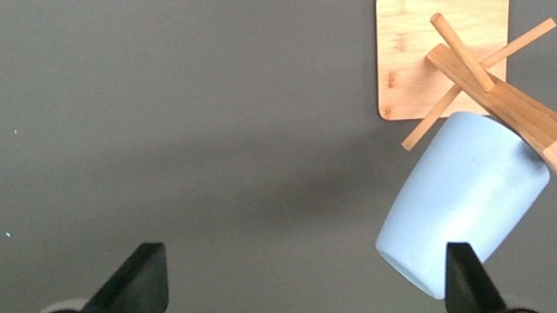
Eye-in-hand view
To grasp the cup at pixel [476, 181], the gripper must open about 2.8 inches.
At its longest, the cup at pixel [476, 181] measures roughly 4.4 inches.
